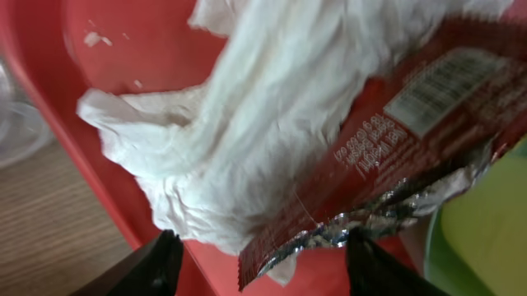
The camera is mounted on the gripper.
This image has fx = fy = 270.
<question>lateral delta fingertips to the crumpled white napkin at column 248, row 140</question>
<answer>left: 0.6 centimetres</answer>
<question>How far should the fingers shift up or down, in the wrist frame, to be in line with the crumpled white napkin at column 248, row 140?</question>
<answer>up: 2.5 centimetres</answer>
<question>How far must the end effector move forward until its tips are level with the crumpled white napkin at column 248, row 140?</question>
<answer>3.4 centimetres</answer>
